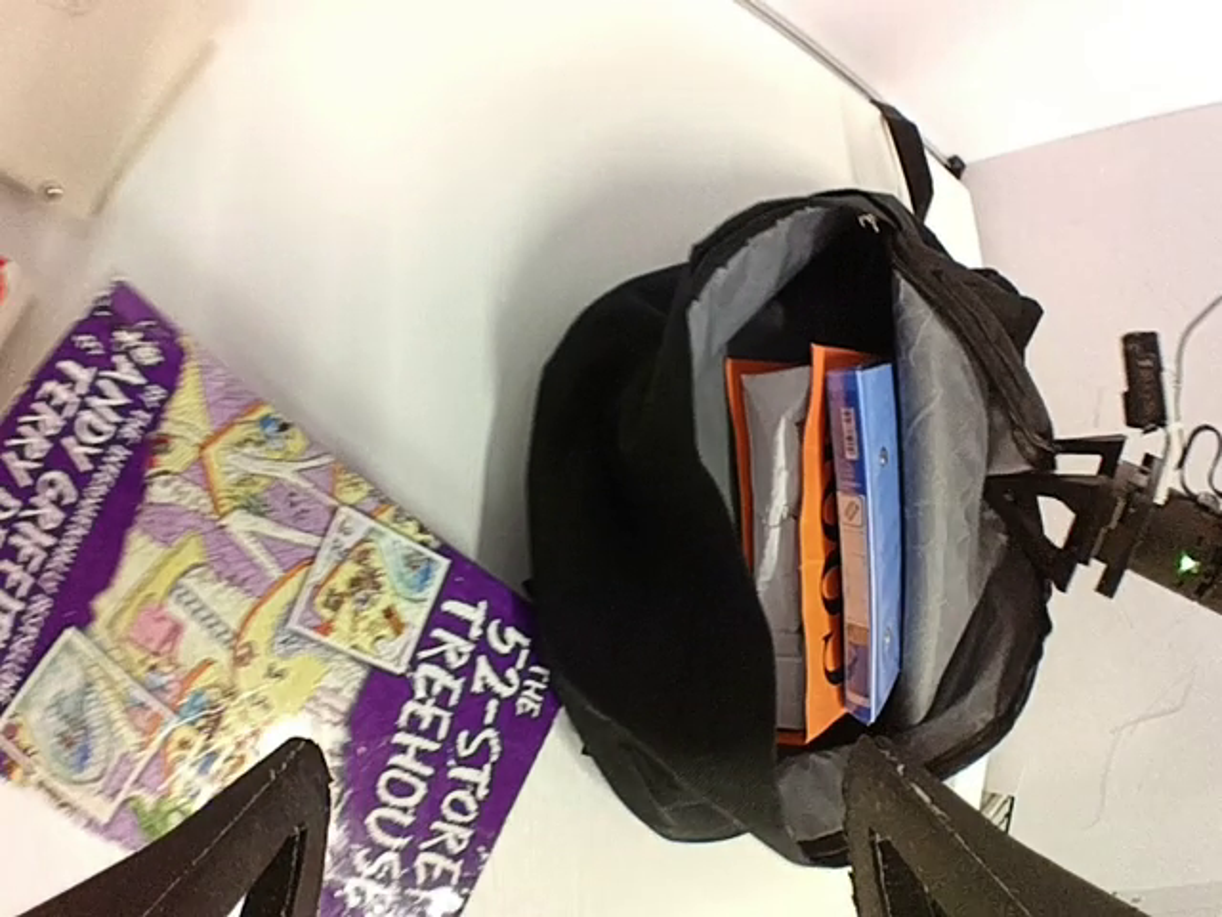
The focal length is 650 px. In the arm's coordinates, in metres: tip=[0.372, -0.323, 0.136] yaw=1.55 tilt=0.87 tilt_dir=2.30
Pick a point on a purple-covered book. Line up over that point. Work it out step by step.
Purple-covered book: pixel (218, 597)
Going straight down, the gripper lands at: (355, 654)
Gap right in the image ≈ -0.040 m
Gap up in the image ≈ 0.018 m
Image right, in the arm's axes = (cos(yaw), sin(yaw)) = (cos(1.55), sin(1.55)) = (0.021, 1.000)
Image up, in the arm's axes = (-sin(yaw), cos(yaw)) = (-1.000, 0.021)
Move = gap right · image right + gap up · image up = -0.040 · (0.021, 1.000) + 0.018 · (-1.000, 0.021) = (-0.019, -0.040) m
Target = tip + move = (0.372, -0.323) + (-0.019, -0.040) = (0.353, -0.363) m
Distance to move = √((-0.019)² + (-0.040)²) = 0.044 m
Lined up before the move (within 0.02 m)? 0.044 ≥ 0.02, so no
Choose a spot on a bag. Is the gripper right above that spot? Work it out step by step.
Bag: pixel (652, 619)
Going straight down, the gripper lands at: (355, 654)
Gap right in the image ≈ 0.069 m
Gap up in the image ≈ 0.011 m
Image right, in the arm's axes = (cos(yaw), sin(yaw)) = (cos(1.55), sin(1.55)) = (0.021, 1.000)
Image up, in the arm's axes = (-sin(yaw), cos(yaw)) = (-1.000, 0.021)
Move = gap right · image right + gap up · image up = 0.069 · (0.021, 1.000) + 0.011 · (-1.000, 0.021) = (-0.010, 0.069) m
Target = tip + move = (0.372, -0.323) + (-0.010, 0.069) = (0.362, -0.254) m
Distance to move = √((-0.010)² + 0.069²) = 0.070 m
Lined up (within 0.02 m)? 0.070 ≥ 0.02, so no
